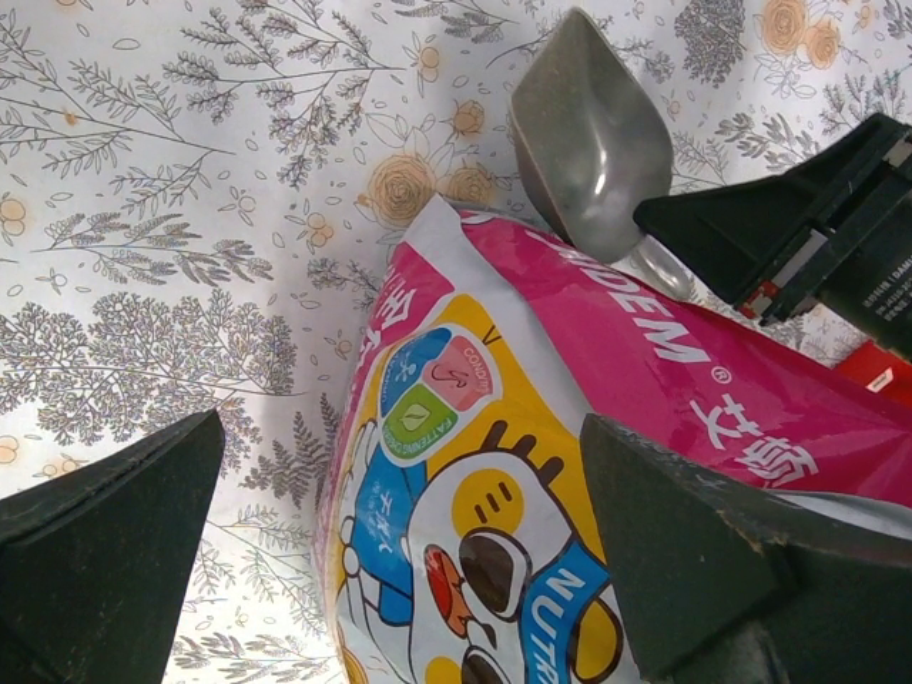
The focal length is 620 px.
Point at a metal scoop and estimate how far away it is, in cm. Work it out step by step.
Pixel: (592, 134)
Opposite edges: (542, 214), (666, 127)
Span in the image = sqrt((666 - 542)**2 + (214 - 127)**2) = 151 px
Physical span ~ 8.0 cm
Distance = focal length * physical span / span in the image = 620 * 8.0 / 151 = 32.8 cm
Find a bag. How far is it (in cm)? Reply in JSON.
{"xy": [519, 341], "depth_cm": 23.0}
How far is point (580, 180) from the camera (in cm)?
32.3
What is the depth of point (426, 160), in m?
0.342
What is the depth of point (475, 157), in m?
0.351
